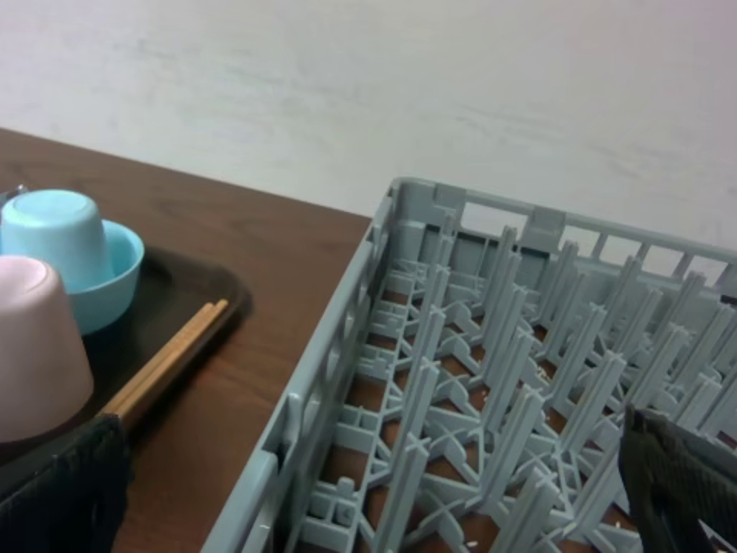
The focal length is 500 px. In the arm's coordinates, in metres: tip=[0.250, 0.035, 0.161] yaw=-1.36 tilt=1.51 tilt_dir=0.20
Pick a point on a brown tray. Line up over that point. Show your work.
Brown tray: pixel (186, 283)
Spot straight below the gripper: below the image
Gap right in the image ~ -0.134 m
Gap up in the image ~ 0.309 m
Image right, in the arm's axes = (cos(yaw), sin(yaw)) = (cos(-1.36), sin(-1.36)) = (0.209, -0.978)
Image up, in the arm's axes = (-sin(yaw), cos(yaw)) = (0.978, 0.209)
Move = gap right * image right + gap up * image up = -0.134 * (0.209, -0.978) + 0.309 * (0.978, 0.209) = (0.274, 0.196) m
Target = tip + move = (0.250, 0.035) + (0.274, 0.196) = (0.524, 0.231) m
Distance to move = sqrt(0.274**2 + 0.196**2) = 0.337 m
Lined up before moving (within 0.02 m)? 0.337 >= 0.02, so no
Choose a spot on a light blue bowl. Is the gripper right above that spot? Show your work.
Light blue bowl: pixel (100, 301)
Spot straight below the gripper: below the image
Gap right in the image ~ -0.164 m
Gap up in the image ~ 0.220 m
Image right, in the arm's axes = (cos(yaw), sin(yaw)) = (cos(-1.36), sin(-1.36)) = (0.209, -0.978)
Image up, in the arm's axes = (-sin(yaw), cos(yaw)) = (0.978, 0.209)
Move = gap right * image right + gap up * image up = -0.164 * (0.209, -0.978) + 0.220 * (0.978, 0.209) = (0.181, 0.206) m
Target = tip + move = (0.250, 0.035) + (0.181, 0.206) = (0.431, 0.241) m
Distance to move = sqrt(0.181**2 + 0.206**2) = 0.274 m
Lined up (within 0.02 m)? 0.274 >= 0.02, so no
